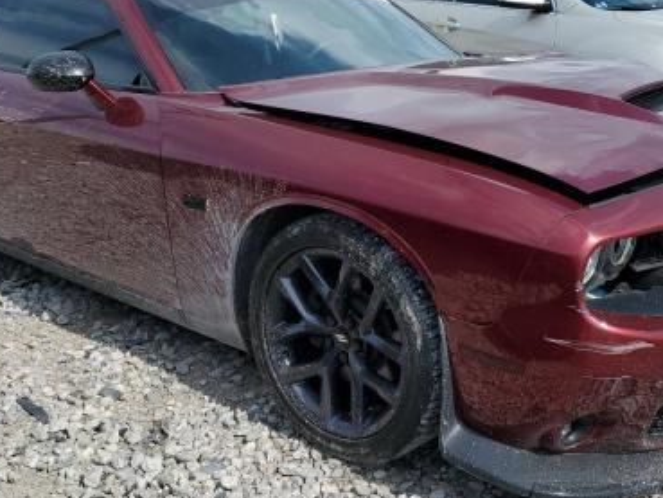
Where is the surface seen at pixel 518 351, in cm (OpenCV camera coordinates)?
(48, 26, 238)

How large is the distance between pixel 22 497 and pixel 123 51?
1.64 m

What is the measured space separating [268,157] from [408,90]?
1.78ft

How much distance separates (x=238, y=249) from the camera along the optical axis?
3.08 metres

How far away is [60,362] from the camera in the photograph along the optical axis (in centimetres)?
375

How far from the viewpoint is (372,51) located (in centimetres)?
376

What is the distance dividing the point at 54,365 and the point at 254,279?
1145mm

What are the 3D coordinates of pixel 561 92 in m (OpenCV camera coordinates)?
(0.74, -0.51, 2.96)

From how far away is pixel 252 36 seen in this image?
3555 millimetres

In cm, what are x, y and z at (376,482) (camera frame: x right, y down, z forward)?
(14, 71, 284)

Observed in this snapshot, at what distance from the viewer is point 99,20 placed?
369 centimetres

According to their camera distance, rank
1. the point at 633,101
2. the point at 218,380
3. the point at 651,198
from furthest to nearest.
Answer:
the point at 218,380
the point at 633,101
the point at 651,198

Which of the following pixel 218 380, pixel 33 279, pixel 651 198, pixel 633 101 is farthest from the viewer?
pixel 33 279

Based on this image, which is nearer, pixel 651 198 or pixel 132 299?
pixel 651 198

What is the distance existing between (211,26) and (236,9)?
159 millimetres

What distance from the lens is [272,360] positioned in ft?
10.1

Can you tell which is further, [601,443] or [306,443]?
[306,443]

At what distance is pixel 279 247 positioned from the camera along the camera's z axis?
2909 millimetres

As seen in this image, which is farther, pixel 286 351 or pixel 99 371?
pixel 99 371

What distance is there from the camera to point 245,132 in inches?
118

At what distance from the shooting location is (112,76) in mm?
3546

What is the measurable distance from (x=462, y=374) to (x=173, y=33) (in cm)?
178

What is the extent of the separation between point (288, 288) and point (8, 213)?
180cm
